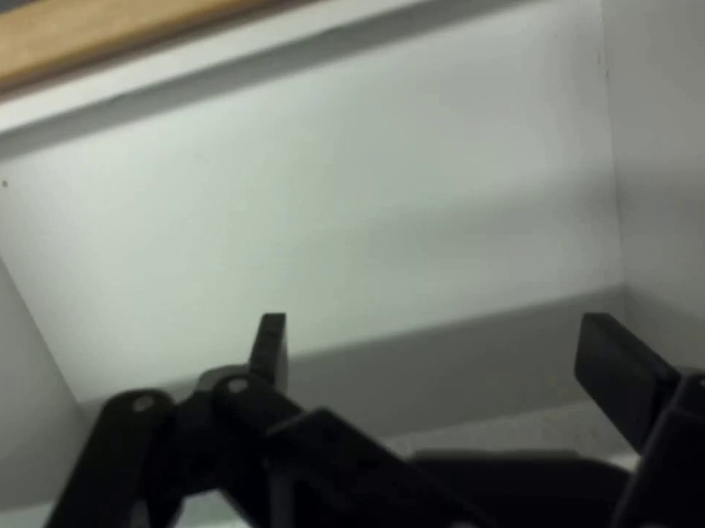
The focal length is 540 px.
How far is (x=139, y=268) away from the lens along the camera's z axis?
32.6cm

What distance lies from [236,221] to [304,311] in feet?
0.232

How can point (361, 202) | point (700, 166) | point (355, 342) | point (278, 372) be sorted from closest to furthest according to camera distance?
point (278, 372) < point (700, 166) < point (361, 202) < point (355, 342)

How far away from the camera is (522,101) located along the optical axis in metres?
0.291

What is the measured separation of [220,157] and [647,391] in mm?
241

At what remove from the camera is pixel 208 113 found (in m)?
0.292

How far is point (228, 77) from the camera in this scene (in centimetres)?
28.5

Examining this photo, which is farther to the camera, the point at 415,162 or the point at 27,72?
the point at 415,162

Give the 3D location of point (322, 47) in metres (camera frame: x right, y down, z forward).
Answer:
(-0.016, -0.113, 0.279)

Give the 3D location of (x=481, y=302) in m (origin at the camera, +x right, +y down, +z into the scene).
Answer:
(0.079, 0.024, 0.336)

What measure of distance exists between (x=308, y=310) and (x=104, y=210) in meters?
0.136

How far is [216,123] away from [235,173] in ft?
0.096

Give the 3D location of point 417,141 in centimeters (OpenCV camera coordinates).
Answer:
(3.5, -6.7, 29.8)

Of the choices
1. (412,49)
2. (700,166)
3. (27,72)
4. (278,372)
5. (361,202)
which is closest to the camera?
(278,372)

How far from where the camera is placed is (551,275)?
0.330 meters

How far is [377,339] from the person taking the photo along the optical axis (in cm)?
34.5

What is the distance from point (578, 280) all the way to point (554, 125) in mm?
95

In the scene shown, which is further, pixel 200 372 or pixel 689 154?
pixel 200 372

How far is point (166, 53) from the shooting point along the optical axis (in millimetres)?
191

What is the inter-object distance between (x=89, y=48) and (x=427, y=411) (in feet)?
0.966

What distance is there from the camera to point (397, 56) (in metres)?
0.282

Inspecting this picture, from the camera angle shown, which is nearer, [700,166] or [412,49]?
[700,166]

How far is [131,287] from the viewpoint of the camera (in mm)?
332
